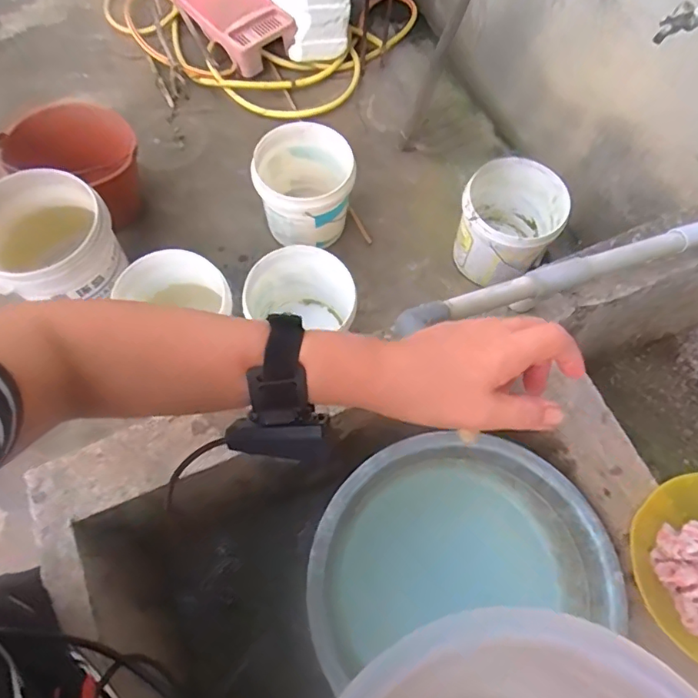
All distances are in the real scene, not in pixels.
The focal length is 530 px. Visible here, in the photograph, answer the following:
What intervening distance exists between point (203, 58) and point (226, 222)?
693mm

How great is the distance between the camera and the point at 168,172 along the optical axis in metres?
1.744

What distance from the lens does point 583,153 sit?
1.486 metres

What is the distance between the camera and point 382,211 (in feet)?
5.411

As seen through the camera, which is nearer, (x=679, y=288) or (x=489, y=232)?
(x=679, y=288)

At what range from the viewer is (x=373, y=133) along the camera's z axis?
1.765m

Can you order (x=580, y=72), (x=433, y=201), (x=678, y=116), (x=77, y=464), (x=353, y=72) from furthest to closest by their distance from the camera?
(x=353, y=72)
(x=433, y=201)
(x=580, y=72)
(x=678, y=116)
(x=77, y=464)

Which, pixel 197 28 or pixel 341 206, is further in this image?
pixel 197 28

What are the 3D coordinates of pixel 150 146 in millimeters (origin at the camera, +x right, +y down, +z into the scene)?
(-659, -672, 1744)

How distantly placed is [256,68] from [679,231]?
1.624 meters

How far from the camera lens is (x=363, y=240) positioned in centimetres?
161.8

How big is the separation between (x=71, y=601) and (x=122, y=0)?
6.821ft

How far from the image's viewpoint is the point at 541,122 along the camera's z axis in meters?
1.600

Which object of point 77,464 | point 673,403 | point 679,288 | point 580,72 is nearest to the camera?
point 77,464

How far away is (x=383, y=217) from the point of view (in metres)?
1.644

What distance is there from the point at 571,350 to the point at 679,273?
18.83 inches

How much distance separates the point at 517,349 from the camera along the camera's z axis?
0.338m

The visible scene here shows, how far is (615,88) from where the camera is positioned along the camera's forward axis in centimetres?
133.0

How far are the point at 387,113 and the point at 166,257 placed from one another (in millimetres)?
1024

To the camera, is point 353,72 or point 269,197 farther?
point 353,72

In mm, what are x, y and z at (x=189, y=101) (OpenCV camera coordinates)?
(-545, -845, 1798)

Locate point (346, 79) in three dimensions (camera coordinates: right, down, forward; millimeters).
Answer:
(-10, -968, 1891)

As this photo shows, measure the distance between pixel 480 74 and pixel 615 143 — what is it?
609 mm
